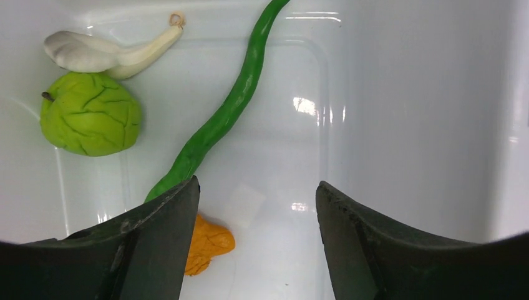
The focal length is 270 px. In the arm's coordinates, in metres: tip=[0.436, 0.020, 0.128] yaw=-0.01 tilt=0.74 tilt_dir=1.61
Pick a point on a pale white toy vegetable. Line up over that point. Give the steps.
Pale white toy vegetable: pixel (83, 53)
Going straight down, the gripper lands at: (263, 157)
Gap right in the picture ≈ -0.138 m
Gap up in the picture ≈ 0.087 m
Picture right, in the arm's axes = (cos(yaw), sin(yaw)) = (cos(-0.01), sin(-0.01)) = (1.000, -0.010)
Picture up, in the arm's axes = (-sin(yaw), cos(yaw)) = (0.010, 1.000)
Move = gap right · picture right + gap up · picture up = -0.138 · (1.000, -0.010) + 0.087 · (0.010, 1.000) = (-0.137, 0.088) m
Target = tip + move = (0.436, 0.020) + (-0.137, 0.088) = (0.299, 0.108) m
Distance to move = √((-0.137)² + 0.088²) = 0.163 m
Lined up to begin with (within 0.02 m)? 0.163 ≥ 0.02, so no
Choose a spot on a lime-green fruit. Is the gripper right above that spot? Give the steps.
Lime-green fruit: pixel (90, 112)
Going straight down, the gripper lands at: (263, 157)
Gap right in the picture ≈ -0.123 m
Gap up in the picture ≈ 0.042 m
Picture right, in the arm's axes = (cos(yaw), sin(yaw)) = (cos(-0.01), sin(-0.01)) = (1.000, -0.010)
Picture up, in the arm's axes = (-sin(yaw), cos(yaw)) = (0.010, 1.000)
Move = gap right · picture right + gap up · picture up = -0.123 · (1.000, -0.010) + 0.042 · (0.010, 1.000) = (-0.123, 0.043) m
Target = tip + move = (0.436, 0.020) + (-0.123, 0.043) = (0.313, 0.063) m
Distance to move = √((-0.123)² + 0.043²) = 0.130 m
Lined up (within 0.02 m)? 0.130 ≥ 0.02, so no
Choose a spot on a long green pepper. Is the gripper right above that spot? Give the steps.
Long green pepper: pixel (219, 124)
Going straight down, the gripper lands at: (263, 157)
Gap right in the picture ≈ -0.038 m
Gap up in the picture ≈ 0.032 m
Picture right, in the arm's axes = (cos(yaw), sin(yaw)) = (cos(-0.01), sin(-0.01)) = (1.000, -0.010)
Picture up, in the arm's axes = (-sin(yaw), cos(yaw)) = (0.010, 1.000)
Move = gap right · picture right + gap up · picture up = -0.038 · (1.000, -0.010) + 0.032 · (0.010, 1.000) = (-0.038, 0.032) m
Target = tip + move = (0.436, 0.020) + (-0.038, 0.032) = (0.398, 0.052) m
Distance to move = √((-0.038)² + 0.032²) = 0.050 m
Lined up (within 0.02 m)? 0.050 ≥ 0.02, so no
